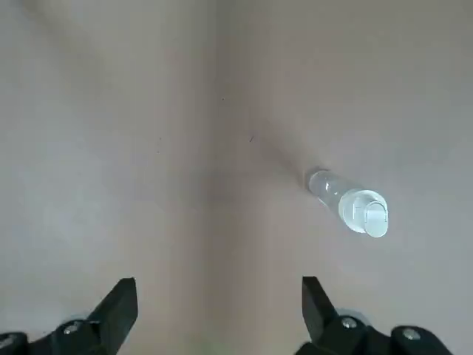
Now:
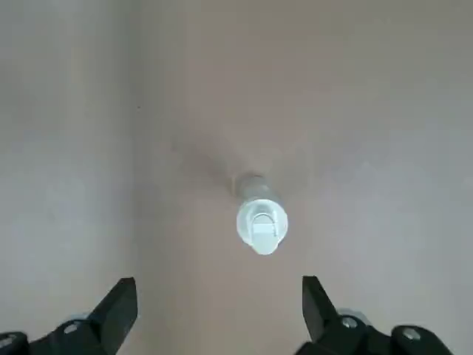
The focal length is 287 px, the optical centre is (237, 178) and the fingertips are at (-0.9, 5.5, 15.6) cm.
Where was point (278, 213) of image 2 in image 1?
[383, 202]
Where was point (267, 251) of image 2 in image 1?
[378, 234]
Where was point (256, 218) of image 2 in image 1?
[370, 206]
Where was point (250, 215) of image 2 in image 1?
[358, 204]
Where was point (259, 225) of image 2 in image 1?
[373, 212]
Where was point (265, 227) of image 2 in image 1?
[378, 214]
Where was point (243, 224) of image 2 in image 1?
[348, 212]
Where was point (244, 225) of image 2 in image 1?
[350, 213]
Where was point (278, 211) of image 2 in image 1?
[383, 201]
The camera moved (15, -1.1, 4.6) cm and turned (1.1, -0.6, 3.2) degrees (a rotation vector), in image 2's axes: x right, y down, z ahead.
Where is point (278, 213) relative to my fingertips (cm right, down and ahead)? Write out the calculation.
Match in image 1: (383, 202)
Lens distortion: small
With the camera's turn undone = (383, 202) rotated by (-1.1, 0.6, -3.2) degrees = (388, 199)
Disparity in x = 388 - 278 = 110 px
Pixels from centre = 388 - 237 = 151 px
Depth = (focal length * move right - pixels from centre * move ahead) / disparity = (287 * 15 - 151 * 4.6) / 110 = (4305 - 694.6) / 110 = 3610.4 / 110 = 32.8 cm
Right of the camera = (x - centre x) * depth / focal length = (278 - 237) * 32.8 / 287 = 4.7 cm
Down from the camera = (y - centre y) * depth / focal length = (213 - 178) * 32.8 / 287 = 4.0 cm
From the fingertips = (right, down, depth) - fingertips = (4.7, 4.0, 32.8) - (-0.9, 5.5, 15.6) = (5.6, -1.5, 17.2) cm
Would the fingertips close on that exact spot? no
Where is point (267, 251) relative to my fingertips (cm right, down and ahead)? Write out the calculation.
Match in image 1: (378, 234)
Lens distortion: small
With the camera's turn undone = (378, 234) rotated by (-1.1, 0.6, -3.2) degrees = (385, 232)
Disparity in x = 385 - 267 = 118 px
Pixels from centre = 385 - 237 = 148 px
Depth = (focal length * move right - pixels from centre * move ahead) / disparity = (287 * 15 - 148 * 4.6) / 118 = (4305 - 680.8) / 118 = 3624.2 / 118 = 30.7 cm
Right of the camera = (x - centre x) * depth / focal length = (267 - 237) * 30.7 / 287 = 3.2 cm
Down from the camera = (y - centre y) * depth / focal length = (251 - 178) * 30.7 / 287 = 7.8 cm
From the fingertips = (right, down, depth) - fingertips = (3.2, 7.8, 30.7) - (-0.9, 5.5, 15.6) = (4.1, 2.3, 15.1) cm
Would the fingertips close on that exact spot? no
